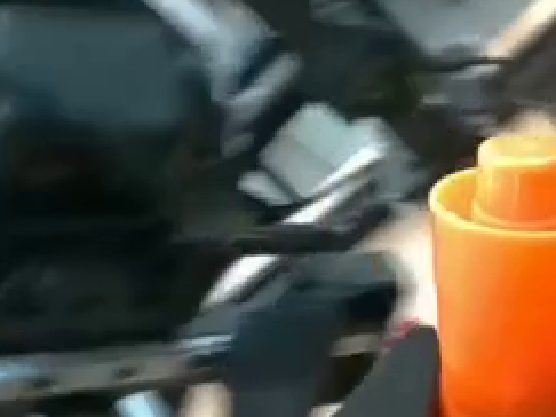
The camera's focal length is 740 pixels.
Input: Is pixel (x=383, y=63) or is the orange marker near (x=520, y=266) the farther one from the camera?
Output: Pixel (x=383, y=63).
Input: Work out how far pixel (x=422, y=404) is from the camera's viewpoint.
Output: 7.8 centimetres.
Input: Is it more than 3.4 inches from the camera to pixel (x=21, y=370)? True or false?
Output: True.
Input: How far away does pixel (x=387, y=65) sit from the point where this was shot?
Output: 62.5 centimetres.
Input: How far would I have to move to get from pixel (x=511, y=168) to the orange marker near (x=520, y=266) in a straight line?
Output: 1.0 centimetres.
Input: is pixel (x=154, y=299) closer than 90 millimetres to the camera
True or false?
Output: False.
